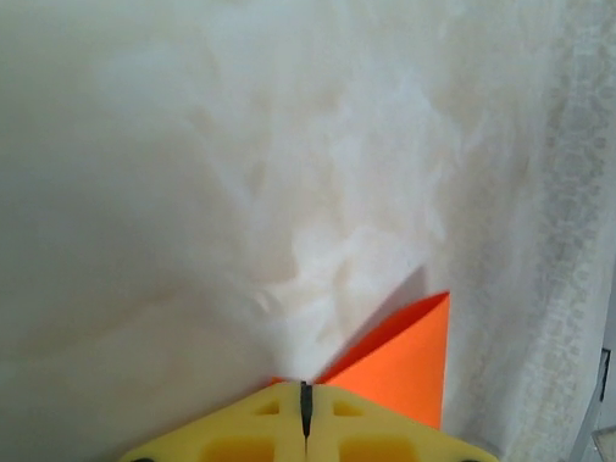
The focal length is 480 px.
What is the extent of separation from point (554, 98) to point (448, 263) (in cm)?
12.4

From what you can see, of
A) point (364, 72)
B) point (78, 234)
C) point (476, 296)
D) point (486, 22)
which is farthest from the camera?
point (476, 296)

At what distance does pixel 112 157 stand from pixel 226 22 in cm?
2.8

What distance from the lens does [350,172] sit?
0.104m

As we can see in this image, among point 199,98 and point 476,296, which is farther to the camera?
point 476,296

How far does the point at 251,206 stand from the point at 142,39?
0.031 meters

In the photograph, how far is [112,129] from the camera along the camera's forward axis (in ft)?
0.200

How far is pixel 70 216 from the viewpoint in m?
0.058

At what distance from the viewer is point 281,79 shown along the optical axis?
83 millimetres

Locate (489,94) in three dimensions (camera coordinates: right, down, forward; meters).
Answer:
(0.061, -0.046, 0.160)

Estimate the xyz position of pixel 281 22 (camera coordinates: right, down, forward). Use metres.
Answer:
(-0.005, -0.035, 0.081)

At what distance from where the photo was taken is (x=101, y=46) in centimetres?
5.8

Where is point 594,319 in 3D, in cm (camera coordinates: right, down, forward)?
(28.4, 8.8, 47.4)

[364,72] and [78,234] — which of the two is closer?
[78,234]

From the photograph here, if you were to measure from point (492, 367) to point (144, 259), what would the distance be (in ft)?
0.624

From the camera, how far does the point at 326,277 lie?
0.103m

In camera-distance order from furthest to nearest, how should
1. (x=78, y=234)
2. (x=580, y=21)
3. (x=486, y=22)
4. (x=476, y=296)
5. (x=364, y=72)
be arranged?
(x=580, y=21) → (x=476, y=296) → (x=486, y=22) → (x=364, y=72) → (x=78, y=234)

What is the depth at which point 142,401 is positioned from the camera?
0.071 m

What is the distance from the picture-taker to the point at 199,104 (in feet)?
0.231

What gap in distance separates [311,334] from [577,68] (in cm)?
23.2

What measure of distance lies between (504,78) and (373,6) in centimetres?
8.7

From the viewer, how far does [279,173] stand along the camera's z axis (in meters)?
0.087

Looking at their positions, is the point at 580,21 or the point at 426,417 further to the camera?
the point at 580,21
